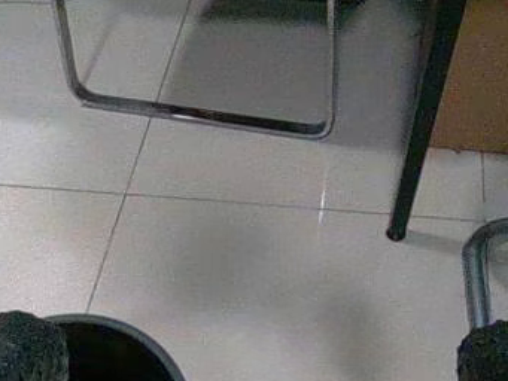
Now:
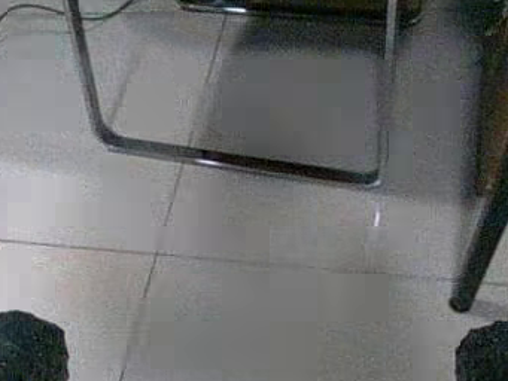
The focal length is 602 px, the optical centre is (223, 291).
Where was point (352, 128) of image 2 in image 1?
[304, 88]
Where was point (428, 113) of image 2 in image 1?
[371, 76]
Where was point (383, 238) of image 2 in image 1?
[330, 180]
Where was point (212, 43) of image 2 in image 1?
[180, 14]
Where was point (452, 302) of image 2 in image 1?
[388, 233]
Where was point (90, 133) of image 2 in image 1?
[65, 90]
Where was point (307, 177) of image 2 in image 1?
[263, 128]
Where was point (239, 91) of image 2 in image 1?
[203, 55]
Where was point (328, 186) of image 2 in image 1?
[282, 137]
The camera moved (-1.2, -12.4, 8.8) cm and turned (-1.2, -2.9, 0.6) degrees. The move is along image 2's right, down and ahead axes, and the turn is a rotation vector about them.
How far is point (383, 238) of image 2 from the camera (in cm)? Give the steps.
Match in image 1: (330, 180)
Lens distortion: small
Without the rotation = (330, 180) rotated by (1.2, 2.9, -0.6) degrees = (361, 164)
Parallax in y = 164 - 238 = -74 px
Pixels from centre = 164 - 291 = -127 px
Depth = (focal length × move down - pixels from centre × move ahead) / parallax = (602 × (-12.4) - (-127) × 8.8) / (-74) = (-7464.8 - (-1117.6)) / (-74) = -6347.2 / (-74) = 85.8 cm
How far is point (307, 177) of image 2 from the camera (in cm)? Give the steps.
Match in image 1: (263, 128)
Lens distortion: small
Without the rotation = (263, 128) rotated by (1.2, 2.9, -0.6) degrees = (292, 113)
Parallax in y = 113 - 177 = -64 px
Pixels from centre = 113 - 291 = -178 px
Depth = (focal length × move down - pixels from centre × move ahead) / parallax = (602 × (-12.4) - (-178) × 8.8) / (-64) = (-7464.8 - (-1566.4)) / (-64) = -5898.4 / (-64) = 92.2 cm
